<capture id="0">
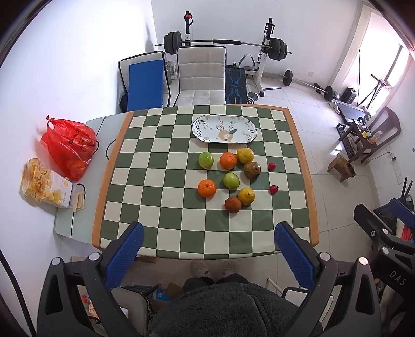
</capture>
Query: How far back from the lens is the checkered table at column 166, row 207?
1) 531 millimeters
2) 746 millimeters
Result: 1) 531 millimeters
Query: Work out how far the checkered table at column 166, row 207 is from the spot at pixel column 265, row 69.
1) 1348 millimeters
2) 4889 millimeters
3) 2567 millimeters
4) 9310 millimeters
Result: 3) 2567 millimeters
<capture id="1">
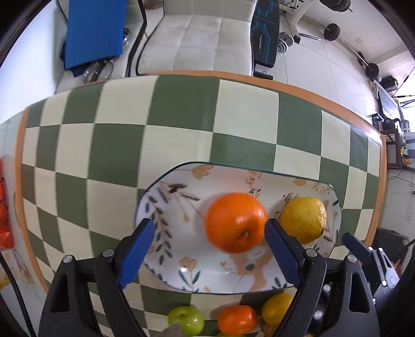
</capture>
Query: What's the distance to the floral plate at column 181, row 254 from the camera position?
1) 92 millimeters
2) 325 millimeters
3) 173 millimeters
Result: 3) 173 millimeters
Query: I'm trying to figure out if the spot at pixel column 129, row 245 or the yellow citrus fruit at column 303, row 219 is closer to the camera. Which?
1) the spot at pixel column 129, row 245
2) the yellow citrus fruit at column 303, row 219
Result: 1) the spot at pixel column 129, row 245
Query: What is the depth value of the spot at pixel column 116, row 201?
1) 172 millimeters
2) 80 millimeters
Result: 1) 172 millimeters
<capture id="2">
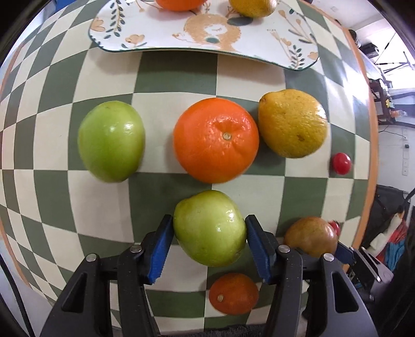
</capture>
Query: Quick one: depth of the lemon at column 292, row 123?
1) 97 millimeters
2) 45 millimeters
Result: 1) 97 millimeters
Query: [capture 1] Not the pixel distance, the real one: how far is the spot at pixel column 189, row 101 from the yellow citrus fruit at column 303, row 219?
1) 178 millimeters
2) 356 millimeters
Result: 1) 178 millimeters
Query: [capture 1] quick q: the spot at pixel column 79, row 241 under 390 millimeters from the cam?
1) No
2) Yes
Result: 2) Yes
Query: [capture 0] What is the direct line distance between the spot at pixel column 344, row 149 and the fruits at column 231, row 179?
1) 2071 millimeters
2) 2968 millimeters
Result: 1) 2071 millimeters
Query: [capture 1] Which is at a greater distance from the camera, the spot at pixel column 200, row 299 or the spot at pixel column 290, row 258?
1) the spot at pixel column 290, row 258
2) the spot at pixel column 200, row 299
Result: 2) the spot at pixel column 200, row 299
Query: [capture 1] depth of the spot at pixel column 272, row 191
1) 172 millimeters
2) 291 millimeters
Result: 1) 172 millimeters
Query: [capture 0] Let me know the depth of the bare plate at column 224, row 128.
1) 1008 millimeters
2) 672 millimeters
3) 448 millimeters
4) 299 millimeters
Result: 2) 672 millimeters
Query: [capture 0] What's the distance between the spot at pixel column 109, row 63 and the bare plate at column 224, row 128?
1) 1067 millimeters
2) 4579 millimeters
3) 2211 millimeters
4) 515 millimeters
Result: 1) 1067 millimeters
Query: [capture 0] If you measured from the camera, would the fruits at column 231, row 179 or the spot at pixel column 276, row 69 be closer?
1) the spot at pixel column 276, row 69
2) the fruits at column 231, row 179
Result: 2) the fruits at column 231, row 179
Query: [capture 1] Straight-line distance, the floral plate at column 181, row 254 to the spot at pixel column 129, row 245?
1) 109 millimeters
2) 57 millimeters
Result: 1) 109 millimeters
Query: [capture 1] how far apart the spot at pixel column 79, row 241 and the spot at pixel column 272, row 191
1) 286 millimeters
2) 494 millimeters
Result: 1) 286 millimeters
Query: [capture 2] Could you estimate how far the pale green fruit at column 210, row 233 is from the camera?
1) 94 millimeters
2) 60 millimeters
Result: 1) 94 millimeters
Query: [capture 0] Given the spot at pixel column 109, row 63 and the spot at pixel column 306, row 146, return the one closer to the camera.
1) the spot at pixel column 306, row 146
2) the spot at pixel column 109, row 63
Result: 2) the spot at pixel column 109, row 63
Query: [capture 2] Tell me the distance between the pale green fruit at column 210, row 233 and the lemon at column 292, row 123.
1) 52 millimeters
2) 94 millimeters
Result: 2) 94 millimeters
